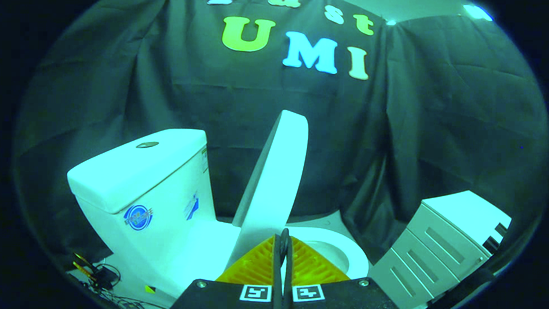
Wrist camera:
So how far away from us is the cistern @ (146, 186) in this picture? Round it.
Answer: Approx. 22 centimeters.
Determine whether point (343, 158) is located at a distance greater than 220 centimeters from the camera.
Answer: No.
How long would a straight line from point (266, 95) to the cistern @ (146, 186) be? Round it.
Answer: Approx. 90 centimeters.
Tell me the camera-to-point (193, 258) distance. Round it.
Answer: Approx. 33 centimeters.
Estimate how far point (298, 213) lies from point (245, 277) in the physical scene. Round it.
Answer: Approx. 130 centimeters.
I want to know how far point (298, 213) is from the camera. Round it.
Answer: Approx. 129 centimeters.
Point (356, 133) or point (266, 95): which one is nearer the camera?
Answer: Point (266, 95).
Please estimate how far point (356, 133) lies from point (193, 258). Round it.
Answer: Approx. 124 centimeters.
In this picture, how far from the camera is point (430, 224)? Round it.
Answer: Approx. 36 centimeters.
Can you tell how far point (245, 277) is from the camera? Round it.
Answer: Approx. 8 centimeters.
